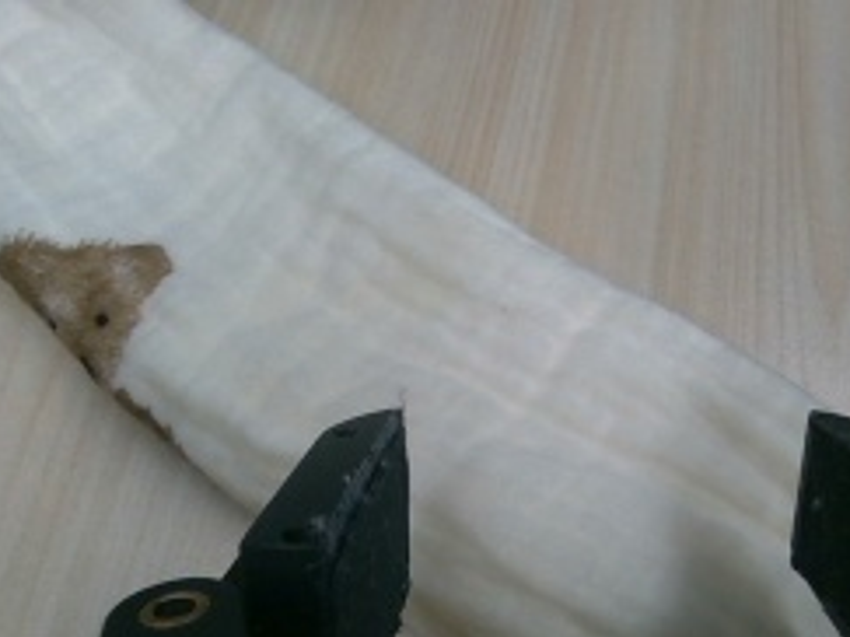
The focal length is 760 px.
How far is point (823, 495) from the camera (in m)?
0.093
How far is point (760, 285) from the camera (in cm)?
16.5
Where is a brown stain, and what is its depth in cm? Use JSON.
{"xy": [82, 285], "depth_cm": 13.8}
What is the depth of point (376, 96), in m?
0.181
